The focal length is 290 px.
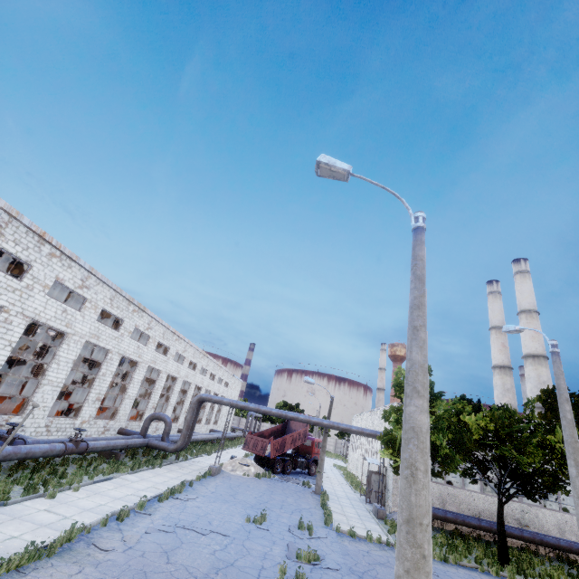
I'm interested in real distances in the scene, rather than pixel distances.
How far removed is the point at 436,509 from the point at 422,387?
22.0m

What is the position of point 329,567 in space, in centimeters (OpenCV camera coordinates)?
(149, 1029, 1070)

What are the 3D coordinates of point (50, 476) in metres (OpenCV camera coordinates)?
(-10.73, 8.37, 12.98)

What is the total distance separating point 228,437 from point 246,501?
3151 centimetres

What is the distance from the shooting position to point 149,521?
1133cm

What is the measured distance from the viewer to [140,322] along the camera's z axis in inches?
1038

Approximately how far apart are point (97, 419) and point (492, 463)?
27986 mm

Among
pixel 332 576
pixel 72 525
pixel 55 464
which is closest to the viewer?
pixel 72 525

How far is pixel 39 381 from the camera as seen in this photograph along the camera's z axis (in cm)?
1775

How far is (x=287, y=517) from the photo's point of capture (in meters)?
15.7

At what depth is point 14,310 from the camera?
15523 mm

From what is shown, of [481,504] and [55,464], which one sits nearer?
[55,464]

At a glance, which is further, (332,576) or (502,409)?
(502,409)

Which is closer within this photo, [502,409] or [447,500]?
[502,409]

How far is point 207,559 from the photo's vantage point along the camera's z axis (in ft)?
31.1

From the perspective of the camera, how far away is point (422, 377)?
463 centimetres

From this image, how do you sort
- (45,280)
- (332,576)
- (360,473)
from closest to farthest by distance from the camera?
(332,576), (45,280), (360,473)

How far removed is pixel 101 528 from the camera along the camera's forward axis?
32.6 feet

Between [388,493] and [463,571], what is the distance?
980 cm

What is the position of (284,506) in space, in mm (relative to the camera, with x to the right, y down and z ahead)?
(-303, 13191, 17625)

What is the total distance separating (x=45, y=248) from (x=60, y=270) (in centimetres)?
162

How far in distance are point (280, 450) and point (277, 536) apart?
16.0m

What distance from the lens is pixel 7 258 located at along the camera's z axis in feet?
71.6
